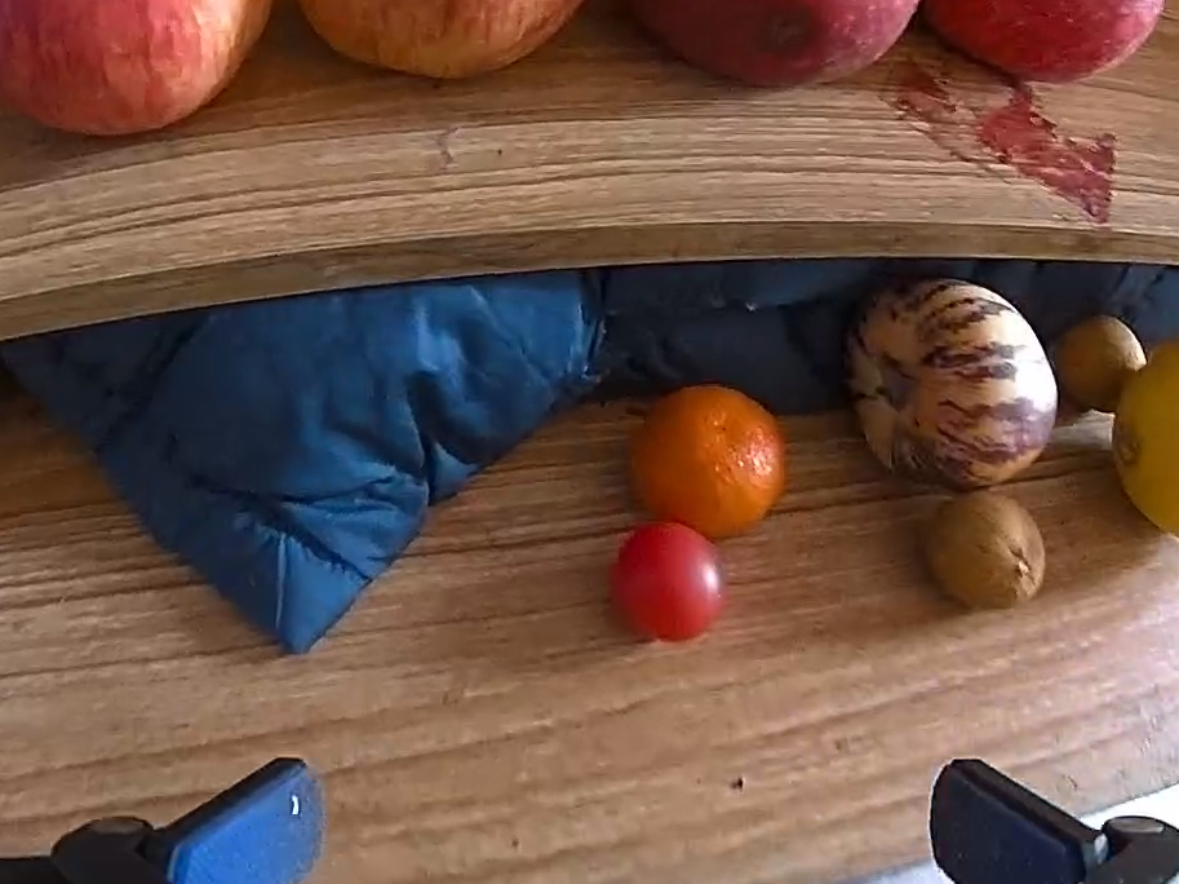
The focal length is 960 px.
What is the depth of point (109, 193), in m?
0.153
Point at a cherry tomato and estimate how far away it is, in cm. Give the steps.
Pixel: (668, 582)
Endpoints: (666, 522), (666, 641)
Size in pixels = 641 - 522 = 119 px
True size ≈ 2.4 cm
Depth = focal length · true size / size in pixels = 960 · 2.4 / 119 = 19.4 cm
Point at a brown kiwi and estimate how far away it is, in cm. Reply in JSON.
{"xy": [985, 548], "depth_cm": 20.2}
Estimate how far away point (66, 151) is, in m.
0.157
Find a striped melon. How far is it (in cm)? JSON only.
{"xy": [952, 383], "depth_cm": 19.6}
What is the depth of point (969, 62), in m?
0.214
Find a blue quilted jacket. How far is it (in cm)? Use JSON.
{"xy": [335, 442], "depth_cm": 18.1}
